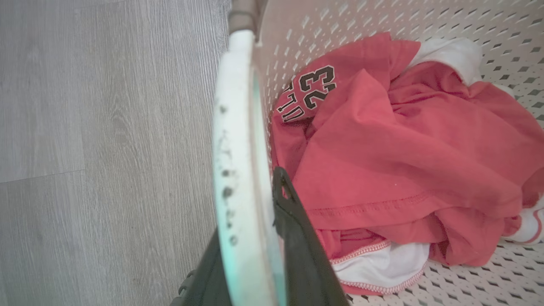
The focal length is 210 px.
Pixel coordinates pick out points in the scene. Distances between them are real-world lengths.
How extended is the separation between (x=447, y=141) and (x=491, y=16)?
0.374ft

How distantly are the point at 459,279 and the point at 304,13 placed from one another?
225mm

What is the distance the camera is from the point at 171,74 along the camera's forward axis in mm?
383

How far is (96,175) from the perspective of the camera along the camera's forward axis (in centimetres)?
36.5

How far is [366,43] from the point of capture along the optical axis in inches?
6.00

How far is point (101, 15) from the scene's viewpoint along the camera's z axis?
386 mm

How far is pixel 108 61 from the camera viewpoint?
1.243ft

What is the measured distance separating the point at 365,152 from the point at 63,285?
0.554 m

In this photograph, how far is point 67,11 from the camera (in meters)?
0.384

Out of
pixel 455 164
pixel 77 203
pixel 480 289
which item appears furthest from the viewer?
pixel 77 203

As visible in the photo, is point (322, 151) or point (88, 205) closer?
point (322, 151)

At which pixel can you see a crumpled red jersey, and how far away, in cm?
(382, 140), 12.1 cm

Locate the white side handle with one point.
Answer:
(238, 140)

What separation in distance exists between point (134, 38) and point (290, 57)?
0.392 meters

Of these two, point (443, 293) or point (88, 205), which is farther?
point (88, 205)

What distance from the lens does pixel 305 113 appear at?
0.171 m

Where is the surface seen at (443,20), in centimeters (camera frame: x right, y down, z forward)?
(13.7, -9.9, 15.6)

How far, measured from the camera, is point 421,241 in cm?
15.0

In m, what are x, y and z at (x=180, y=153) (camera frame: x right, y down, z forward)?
(-0.163, 0.015, 0.372)
